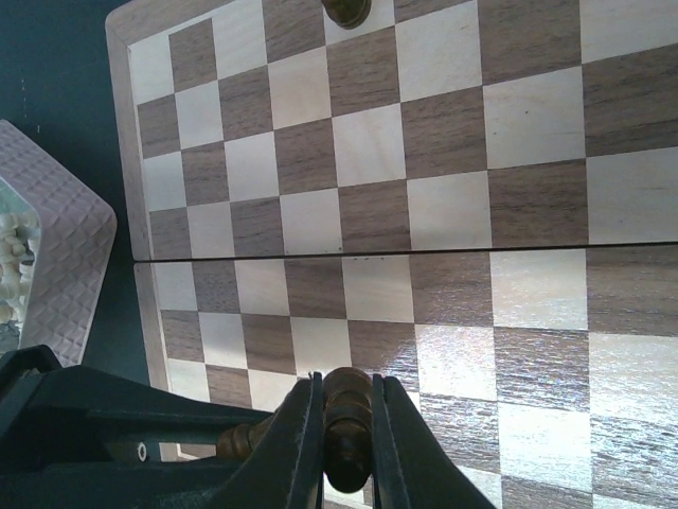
1. How far off is the spot at pixel x=536, y=121 from whoever took this picture?
139 mm.
2. Could you estimate how far the spot at pixel x=426, y=420 is from the camera?
172 mm.
3. The spot at pixel x=141, y=42 and the spot at pixel x=614, y=262: which one is nearer to the camera?
The spot at pixel x=614, y=262.
4. Given the spot at pixel x=443, y=22 and the spot at pixel x=155, y=102, return the one closer to the camera.
The spot at pixel x=443, y=22.
5. What's the camera's distance to the spot at pixel x=256, y=428?
122 mm.
6. Please give distance of the spot at pixel x=155, y=102 from the spot at pixel x=614, y=262.
226 mm.
